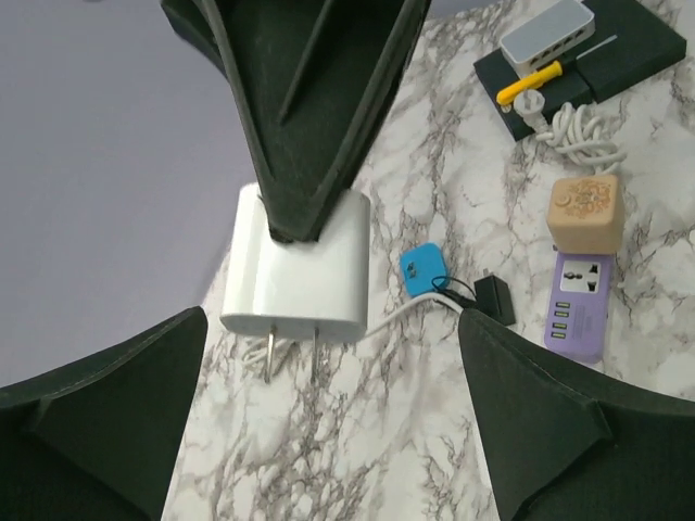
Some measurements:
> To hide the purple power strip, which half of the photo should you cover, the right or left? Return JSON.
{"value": "right"}
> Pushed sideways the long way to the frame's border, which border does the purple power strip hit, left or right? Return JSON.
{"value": "left"}
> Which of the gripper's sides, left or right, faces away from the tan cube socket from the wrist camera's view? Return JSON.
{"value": "left"}
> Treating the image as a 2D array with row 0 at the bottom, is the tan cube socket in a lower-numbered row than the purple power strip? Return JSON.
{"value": "no"}
